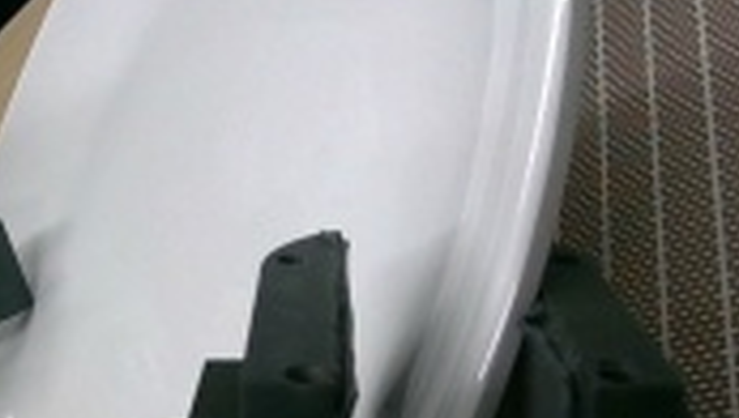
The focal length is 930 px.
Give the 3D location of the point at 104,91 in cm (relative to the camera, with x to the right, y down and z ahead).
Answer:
(-6.9, -3.1, 24.1)

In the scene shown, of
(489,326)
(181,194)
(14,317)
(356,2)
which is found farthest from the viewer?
(14,317)

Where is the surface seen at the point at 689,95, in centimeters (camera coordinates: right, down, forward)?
(6.8, -2.4, 20.0)

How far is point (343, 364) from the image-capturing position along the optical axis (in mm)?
82

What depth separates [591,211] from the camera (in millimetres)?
207

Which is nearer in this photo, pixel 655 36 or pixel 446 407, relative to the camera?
pixel 446 407

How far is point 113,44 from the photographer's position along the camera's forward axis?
0.795ft

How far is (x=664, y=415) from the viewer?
0.074 metres

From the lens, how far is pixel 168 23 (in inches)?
8.97

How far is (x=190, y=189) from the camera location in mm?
202

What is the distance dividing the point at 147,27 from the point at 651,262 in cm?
13.5

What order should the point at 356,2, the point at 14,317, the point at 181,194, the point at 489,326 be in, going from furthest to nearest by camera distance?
the point at 14,317 → the point at 181,194 → the point at 356,2 → the point at 489,326

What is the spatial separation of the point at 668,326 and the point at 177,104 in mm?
119

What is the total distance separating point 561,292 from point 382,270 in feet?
0.171

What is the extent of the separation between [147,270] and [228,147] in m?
0.033

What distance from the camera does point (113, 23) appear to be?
0.244 metres

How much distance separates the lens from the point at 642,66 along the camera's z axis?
0.212 meters

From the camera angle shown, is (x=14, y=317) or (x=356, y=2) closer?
(x=356, y=2)

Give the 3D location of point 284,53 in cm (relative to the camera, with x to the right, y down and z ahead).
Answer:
(-1.8, -3.2, 19.1)

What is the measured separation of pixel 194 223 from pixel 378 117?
0.056 m

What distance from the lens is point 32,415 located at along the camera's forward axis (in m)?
0.208

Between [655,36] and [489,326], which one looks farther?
[655,36]
